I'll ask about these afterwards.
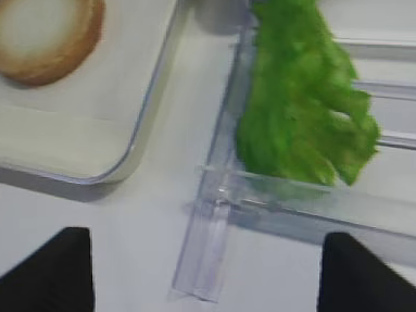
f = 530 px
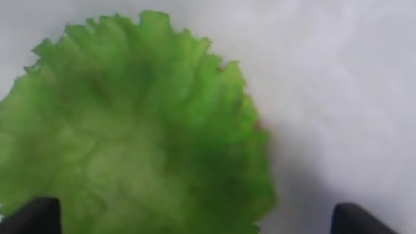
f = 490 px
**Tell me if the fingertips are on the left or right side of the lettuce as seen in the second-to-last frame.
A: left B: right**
A

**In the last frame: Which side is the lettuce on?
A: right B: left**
B

